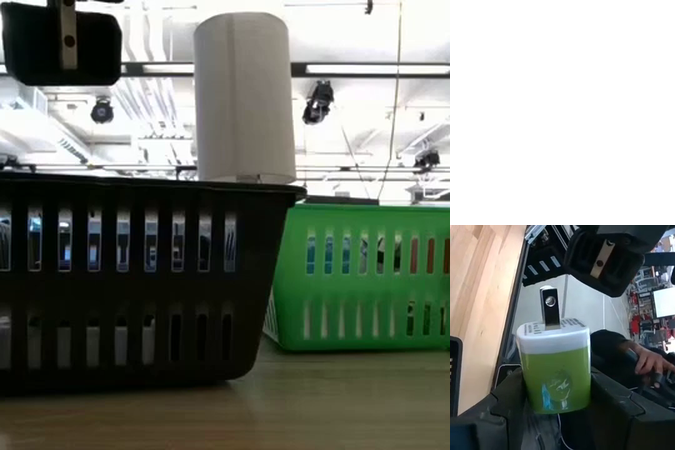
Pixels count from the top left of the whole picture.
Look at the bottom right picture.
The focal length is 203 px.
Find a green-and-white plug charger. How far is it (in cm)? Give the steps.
Position in the image: (553, 372)
Endpoints: (519, 350), (589, 349)
Size in the image = sqrt((589 - 519)^2 + (350 - 349)^2) = 70 px
Physical size: about 2.7 cm
Depth = focal length * physical size / size in the image = 203 * 2.7 / 70 = 7.8 cm
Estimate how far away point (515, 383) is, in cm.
8.3
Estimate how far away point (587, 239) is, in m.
0.17
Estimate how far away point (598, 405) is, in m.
0.08
